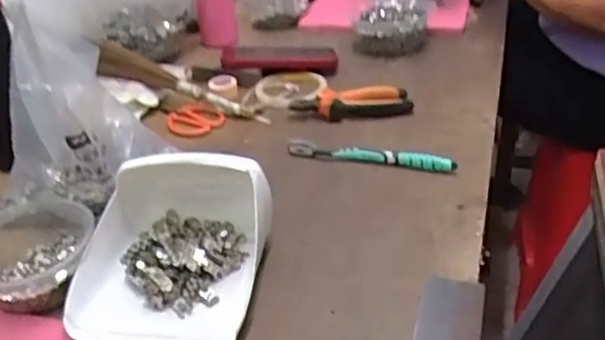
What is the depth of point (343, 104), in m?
0.824
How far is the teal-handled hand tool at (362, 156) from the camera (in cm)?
72.9
